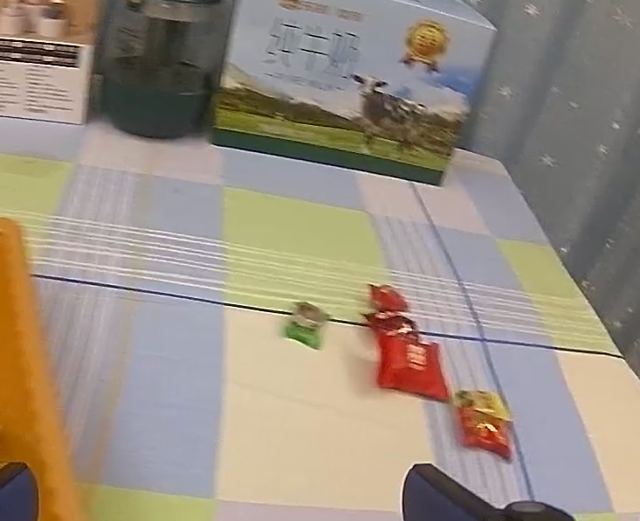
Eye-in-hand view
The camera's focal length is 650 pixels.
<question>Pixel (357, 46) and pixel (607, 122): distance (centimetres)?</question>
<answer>50.4 cm</answer>
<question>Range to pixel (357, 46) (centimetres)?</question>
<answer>66.3 cm</answer>
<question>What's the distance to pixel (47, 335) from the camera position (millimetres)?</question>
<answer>418 mm</answer>
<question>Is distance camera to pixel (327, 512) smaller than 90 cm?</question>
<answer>Yes</answer>
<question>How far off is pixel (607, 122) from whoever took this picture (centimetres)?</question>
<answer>94.8 cm</answer>
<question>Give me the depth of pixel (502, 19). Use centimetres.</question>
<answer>85.6 cm</answer>
